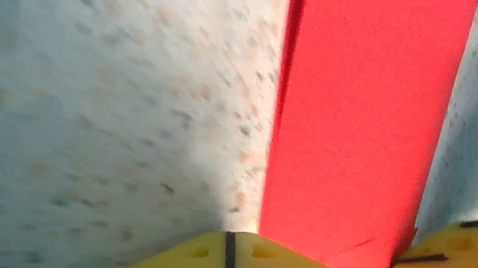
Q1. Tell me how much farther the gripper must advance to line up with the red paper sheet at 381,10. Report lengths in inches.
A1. Approximately 1.9 in.

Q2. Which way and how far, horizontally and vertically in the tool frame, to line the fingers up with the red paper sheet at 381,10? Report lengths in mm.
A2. Move the gripper 44 mm to the right and 49 mm up.

